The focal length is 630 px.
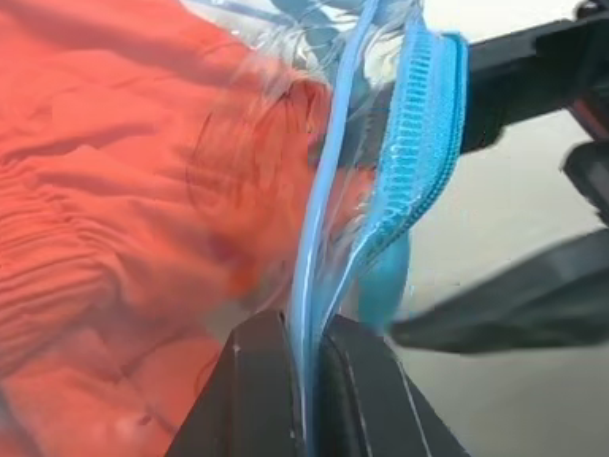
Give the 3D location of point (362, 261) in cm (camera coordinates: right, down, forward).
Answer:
(0.9, 0.5, 9.5)

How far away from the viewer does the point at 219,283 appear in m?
0.128

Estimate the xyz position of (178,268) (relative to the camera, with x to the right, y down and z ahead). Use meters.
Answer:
(-0.026, 0.008, 0.127)

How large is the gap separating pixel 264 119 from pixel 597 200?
87 millimetres

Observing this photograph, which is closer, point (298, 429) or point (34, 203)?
point (298, 429)

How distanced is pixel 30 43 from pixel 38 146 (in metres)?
0.041

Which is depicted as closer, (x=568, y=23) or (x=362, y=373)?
(x=362, y=373)

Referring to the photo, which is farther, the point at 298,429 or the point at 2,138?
the point at 2,138

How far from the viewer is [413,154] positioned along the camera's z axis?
0.353 feet

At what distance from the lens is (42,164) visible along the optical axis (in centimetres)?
13.5

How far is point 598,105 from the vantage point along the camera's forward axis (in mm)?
167

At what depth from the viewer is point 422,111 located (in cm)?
11.3

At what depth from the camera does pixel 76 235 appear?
0.408 feet

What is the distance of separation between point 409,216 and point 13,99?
10.3cm

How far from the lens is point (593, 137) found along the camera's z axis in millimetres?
170

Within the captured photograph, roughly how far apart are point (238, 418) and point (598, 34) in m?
0.139

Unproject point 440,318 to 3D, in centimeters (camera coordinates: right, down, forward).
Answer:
(2.6, 1.8, 12.3)

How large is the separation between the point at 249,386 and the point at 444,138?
0.206 ft

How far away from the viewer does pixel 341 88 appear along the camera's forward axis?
123 mm

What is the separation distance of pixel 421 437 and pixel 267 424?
16 millimetres

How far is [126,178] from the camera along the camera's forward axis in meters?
0.138
